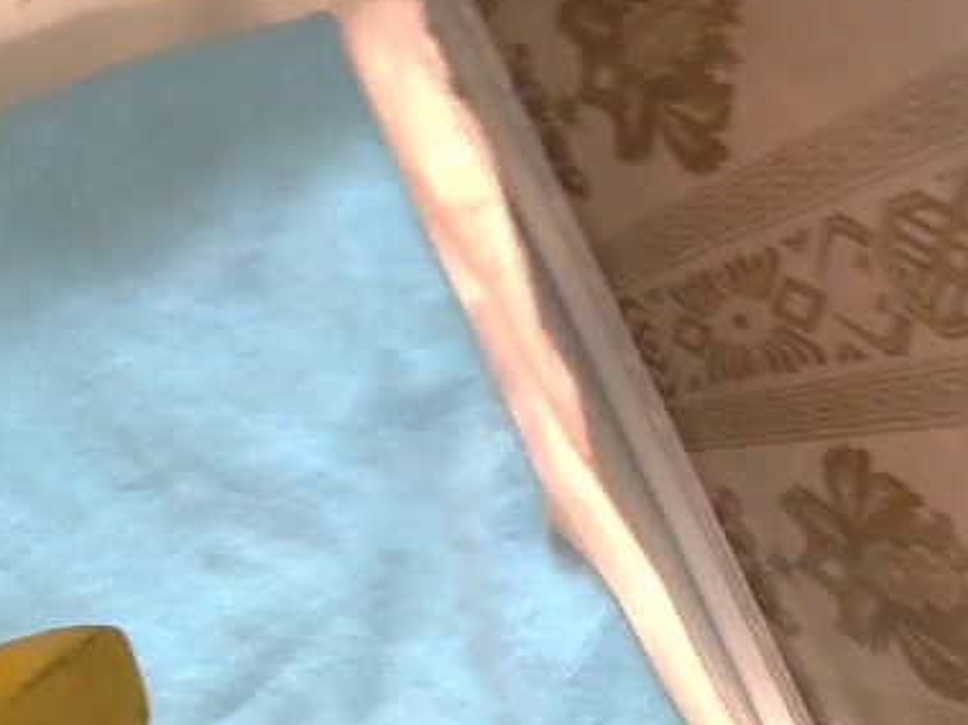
Forward gap along the gripper's axis between gripper tips and the blue cloth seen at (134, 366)? I need it in centimetres.
Answer: 6.6 cm
Is the target, the blue cloth, left or right of where the fingers are?
Answer: left
